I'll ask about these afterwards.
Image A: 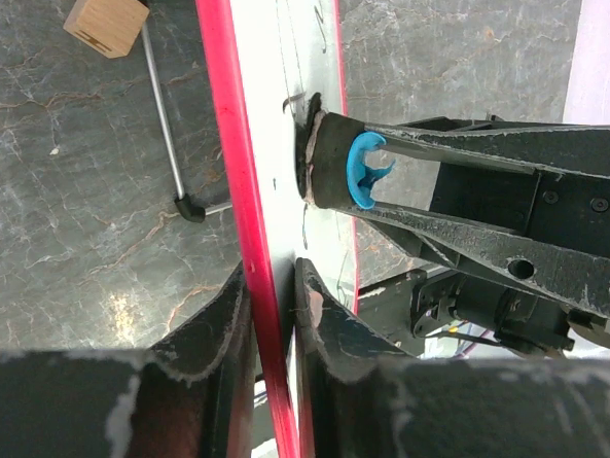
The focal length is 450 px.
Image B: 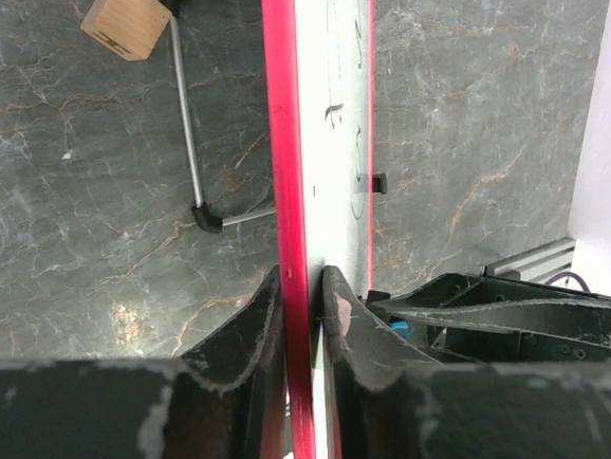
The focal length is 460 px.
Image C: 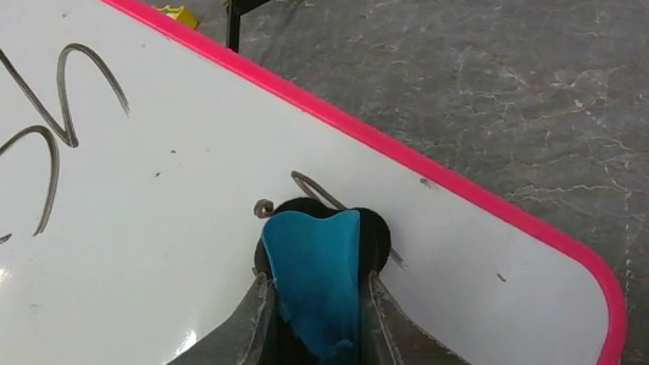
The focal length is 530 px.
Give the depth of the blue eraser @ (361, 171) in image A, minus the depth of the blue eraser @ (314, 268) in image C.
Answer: 2.7 centimetres
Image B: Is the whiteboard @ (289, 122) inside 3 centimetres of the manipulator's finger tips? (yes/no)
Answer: no
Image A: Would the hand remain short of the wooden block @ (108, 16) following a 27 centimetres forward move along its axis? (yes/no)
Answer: no
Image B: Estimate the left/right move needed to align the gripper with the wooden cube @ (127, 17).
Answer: 9.0 centimetres left
